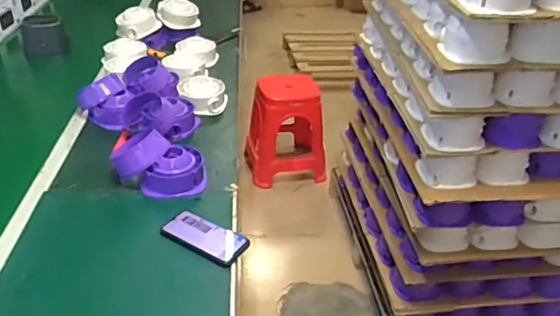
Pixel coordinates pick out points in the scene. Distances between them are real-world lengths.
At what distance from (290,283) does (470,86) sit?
3.789 ft

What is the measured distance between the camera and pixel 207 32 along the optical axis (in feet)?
7.03

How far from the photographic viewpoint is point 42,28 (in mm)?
1834

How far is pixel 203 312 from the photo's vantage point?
82.8 centimetres

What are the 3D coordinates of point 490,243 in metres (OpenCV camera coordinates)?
(0.604, 0.244, 1.481)

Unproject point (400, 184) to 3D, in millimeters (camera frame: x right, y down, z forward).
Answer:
(361, 79, 1551)

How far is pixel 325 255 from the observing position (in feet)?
7.08

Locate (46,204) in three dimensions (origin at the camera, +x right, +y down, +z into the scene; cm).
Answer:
(-48.7, 9.6, 107.8)

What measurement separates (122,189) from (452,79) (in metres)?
0.79

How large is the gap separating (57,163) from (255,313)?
38.16 inches

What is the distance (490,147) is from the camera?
4.131ft

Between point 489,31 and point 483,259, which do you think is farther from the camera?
point 483,259

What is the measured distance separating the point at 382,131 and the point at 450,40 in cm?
62.5

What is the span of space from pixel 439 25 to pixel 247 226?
4.670ft

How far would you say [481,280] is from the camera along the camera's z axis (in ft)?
5.23

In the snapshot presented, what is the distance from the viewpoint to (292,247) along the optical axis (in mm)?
2201

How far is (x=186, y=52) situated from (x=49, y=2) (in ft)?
3.99

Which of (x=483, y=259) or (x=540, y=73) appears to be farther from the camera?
(x=483, y=259)

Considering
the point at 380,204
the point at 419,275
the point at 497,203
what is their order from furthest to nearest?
1. the point at 380,204
2. the point at 419,275
3. the point at 497,203

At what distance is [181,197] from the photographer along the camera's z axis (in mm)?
1116

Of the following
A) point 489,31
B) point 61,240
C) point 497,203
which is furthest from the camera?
point 497,203

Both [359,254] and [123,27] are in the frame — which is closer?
[123,27]

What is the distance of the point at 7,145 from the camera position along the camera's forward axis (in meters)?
2.23
